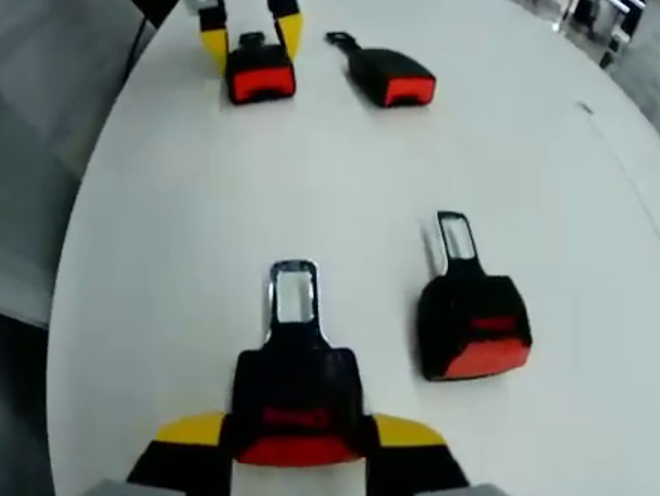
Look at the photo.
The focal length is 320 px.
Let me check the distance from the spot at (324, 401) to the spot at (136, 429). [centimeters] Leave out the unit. 8.9
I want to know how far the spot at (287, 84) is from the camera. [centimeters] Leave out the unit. 21.1
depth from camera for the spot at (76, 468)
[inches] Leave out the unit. 3.4
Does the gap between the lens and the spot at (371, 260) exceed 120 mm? yes
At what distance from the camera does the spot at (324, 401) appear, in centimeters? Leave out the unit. 10.2
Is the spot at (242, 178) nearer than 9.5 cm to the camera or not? no
